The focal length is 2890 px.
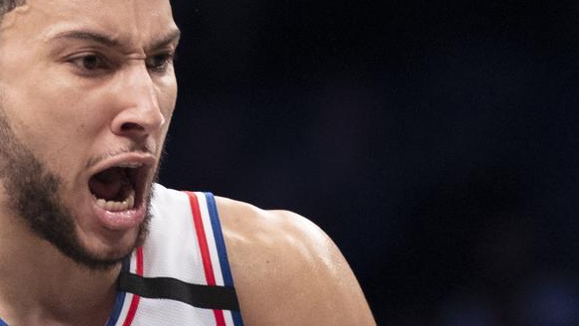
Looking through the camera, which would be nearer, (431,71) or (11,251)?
(11,251)

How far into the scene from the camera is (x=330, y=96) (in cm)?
1221

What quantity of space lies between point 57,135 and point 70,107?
0.21ft

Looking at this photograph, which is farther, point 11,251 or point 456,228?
point 456,228

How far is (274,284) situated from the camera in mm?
5282

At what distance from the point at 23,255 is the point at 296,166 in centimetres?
699

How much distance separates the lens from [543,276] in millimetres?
11231

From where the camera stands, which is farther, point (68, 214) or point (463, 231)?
point (463, 231)

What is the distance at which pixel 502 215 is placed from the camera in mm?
11505

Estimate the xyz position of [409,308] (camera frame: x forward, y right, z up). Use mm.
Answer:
(11509, 478, -579)

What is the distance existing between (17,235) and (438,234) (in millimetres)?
6585

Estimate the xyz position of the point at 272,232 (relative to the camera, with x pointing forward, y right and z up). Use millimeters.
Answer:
(5421, -32, -129)

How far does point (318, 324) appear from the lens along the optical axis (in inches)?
207

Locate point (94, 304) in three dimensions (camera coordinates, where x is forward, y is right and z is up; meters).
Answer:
(5.29, -0.36, -0.26)

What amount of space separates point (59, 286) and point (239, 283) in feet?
1.13

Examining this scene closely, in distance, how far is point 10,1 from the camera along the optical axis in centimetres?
496

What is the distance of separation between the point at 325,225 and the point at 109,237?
6830mm

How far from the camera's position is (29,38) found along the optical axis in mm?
4898

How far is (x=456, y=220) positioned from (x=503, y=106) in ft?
1.90

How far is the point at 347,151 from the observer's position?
12.0 metres

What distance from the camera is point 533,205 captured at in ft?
37.7
